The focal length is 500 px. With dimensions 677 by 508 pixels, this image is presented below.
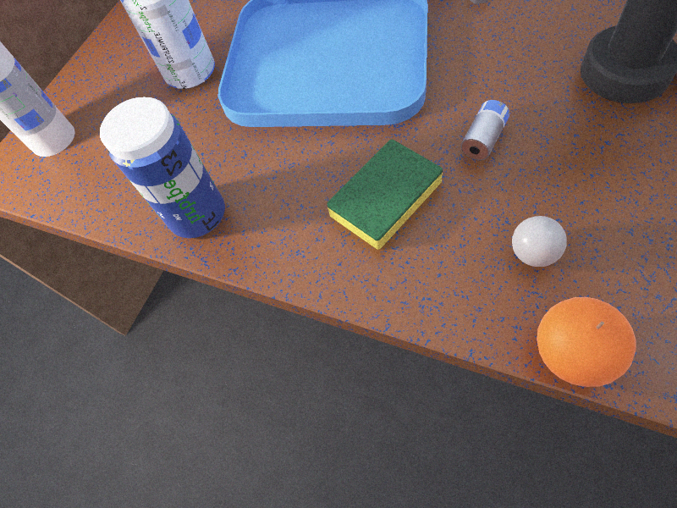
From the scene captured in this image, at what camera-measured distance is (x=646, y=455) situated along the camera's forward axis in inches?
37.60

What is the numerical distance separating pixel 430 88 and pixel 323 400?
2.345 ft

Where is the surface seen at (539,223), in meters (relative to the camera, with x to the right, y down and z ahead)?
(0.185, -0.028, 0.459)

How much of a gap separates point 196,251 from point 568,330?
14.83 inches

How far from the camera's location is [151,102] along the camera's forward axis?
447 mm

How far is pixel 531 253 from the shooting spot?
0.459 meters

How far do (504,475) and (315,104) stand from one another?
792 mm

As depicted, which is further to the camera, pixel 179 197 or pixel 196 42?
pixel 196 42

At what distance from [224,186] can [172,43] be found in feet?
0.624

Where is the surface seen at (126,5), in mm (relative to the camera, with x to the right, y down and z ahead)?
(-241, -282, 566)

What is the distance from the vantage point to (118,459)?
1079mm

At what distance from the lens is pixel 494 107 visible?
548 mm

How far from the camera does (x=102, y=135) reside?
435 mm

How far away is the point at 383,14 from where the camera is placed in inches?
27.12

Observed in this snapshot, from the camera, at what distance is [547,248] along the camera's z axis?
1.483 ft

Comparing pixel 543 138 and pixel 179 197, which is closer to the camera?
pixel 179 197

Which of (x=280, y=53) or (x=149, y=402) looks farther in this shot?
(x=149, y=402)
